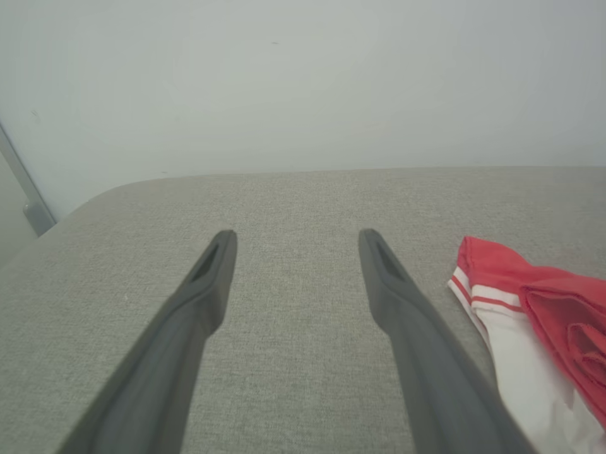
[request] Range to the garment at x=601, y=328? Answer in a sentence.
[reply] From where the picture was taken, the garment at x=601, y=328 is about 15.9 cm away.
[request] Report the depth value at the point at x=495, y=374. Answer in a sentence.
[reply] Measured from the camera, the point at x=495, y=374 is 17.9 cm away.
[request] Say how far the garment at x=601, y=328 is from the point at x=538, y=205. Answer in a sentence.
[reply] Taking depth into account, the garment at x=601, y=328 and the point at x=538, y=205 are 19.5 cm apart.
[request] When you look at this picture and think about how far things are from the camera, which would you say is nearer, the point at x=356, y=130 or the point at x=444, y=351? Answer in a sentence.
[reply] Between the point at x=356, y=130 and the point at x=444, y=351, the one more in the foreground is the point at x=444, y=351.
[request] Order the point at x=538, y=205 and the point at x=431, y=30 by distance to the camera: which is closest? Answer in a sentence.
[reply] Between the point at x=538, y=205 and the point at x=431, y=30, the one more in the foreground is the point at x=538, y=205.
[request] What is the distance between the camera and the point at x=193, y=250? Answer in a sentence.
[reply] The depth at the point at x=193, y=250 is 30.3 cm.
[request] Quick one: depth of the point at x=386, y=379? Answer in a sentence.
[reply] Seen from the camera, the point at x=386, y=379 lies at a depth of 18.8 cm.
